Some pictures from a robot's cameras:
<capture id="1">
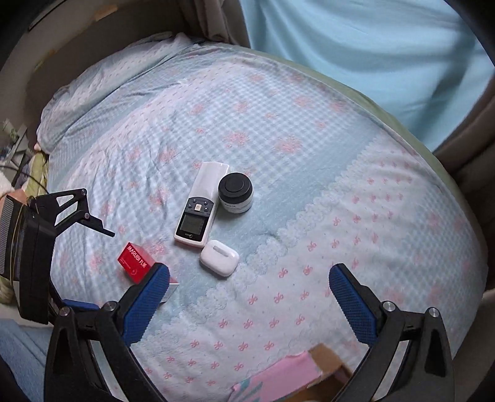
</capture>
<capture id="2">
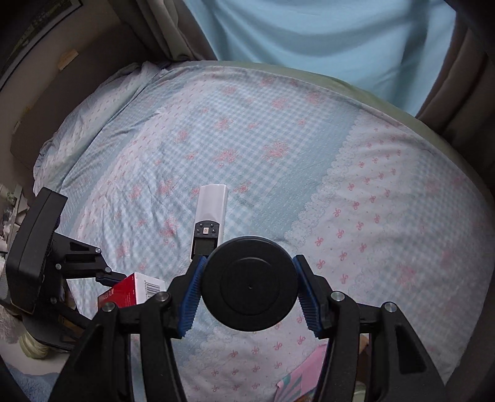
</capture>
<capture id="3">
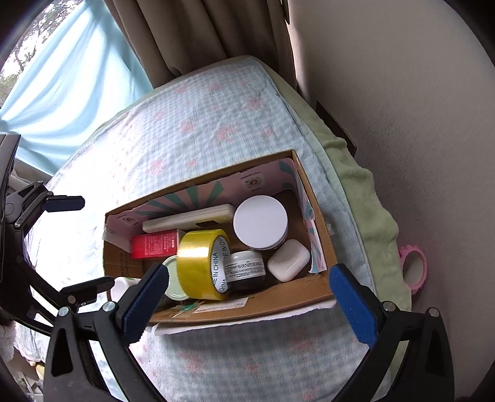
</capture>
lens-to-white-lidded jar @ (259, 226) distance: 9.1 inches
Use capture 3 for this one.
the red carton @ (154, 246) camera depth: 10.8 inches
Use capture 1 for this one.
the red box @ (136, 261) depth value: 10.0 inches
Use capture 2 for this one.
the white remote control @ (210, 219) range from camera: 13.2 inches
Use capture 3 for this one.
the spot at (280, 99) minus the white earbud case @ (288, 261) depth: 4.7 inches
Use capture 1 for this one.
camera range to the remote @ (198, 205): 12.0 inches
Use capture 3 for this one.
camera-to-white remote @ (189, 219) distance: 10.4 inches
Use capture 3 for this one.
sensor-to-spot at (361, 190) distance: 11.1 inches
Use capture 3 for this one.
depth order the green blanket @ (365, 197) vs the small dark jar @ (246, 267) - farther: The green blanket
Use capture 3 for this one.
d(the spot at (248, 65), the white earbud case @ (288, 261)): 21.6 inches
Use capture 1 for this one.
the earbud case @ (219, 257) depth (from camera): 10.7 inches
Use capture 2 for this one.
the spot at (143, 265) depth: 13.6 inches
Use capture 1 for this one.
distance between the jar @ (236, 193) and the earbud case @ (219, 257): 3.8 inches
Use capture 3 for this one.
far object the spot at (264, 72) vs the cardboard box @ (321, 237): The spot at (264, 72)
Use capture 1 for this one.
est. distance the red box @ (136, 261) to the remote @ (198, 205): 5.5 inches
